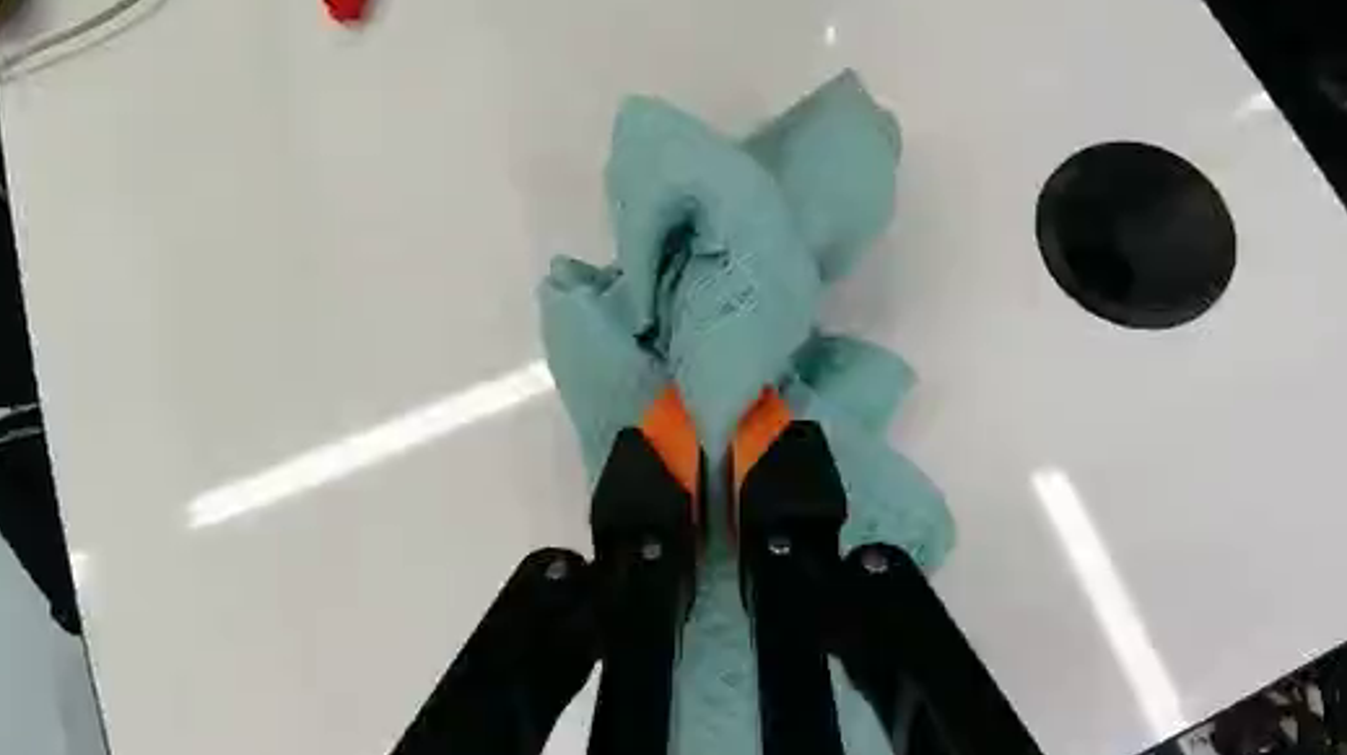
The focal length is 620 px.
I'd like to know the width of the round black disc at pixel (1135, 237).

Roughly 90 millimeters

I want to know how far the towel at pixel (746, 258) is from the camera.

Roughly 152 millimeters

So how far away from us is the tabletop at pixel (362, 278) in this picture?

Roughly 295 millimeters

